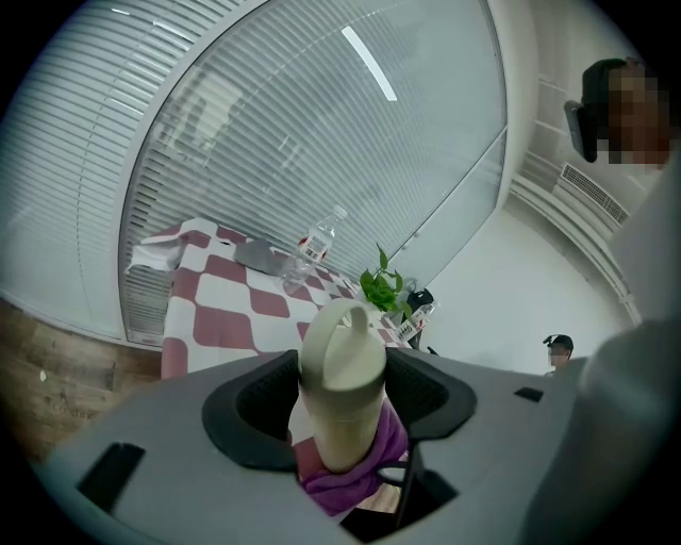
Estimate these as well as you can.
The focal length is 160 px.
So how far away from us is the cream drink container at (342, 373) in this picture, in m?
0.08 metres from the camera.
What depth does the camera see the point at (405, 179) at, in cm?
About 61 centimetres.
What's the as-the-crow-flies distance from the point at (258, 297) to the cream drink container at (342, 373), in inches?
It comes to 11 inches.
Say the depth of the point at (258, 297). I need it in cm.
The depth is 29 centimetres.
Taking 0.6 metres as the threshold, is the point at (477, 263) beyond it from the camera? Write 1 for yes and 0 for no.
1
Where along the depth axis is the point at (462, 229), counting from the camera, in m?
I'd estimate 1.27 metres.
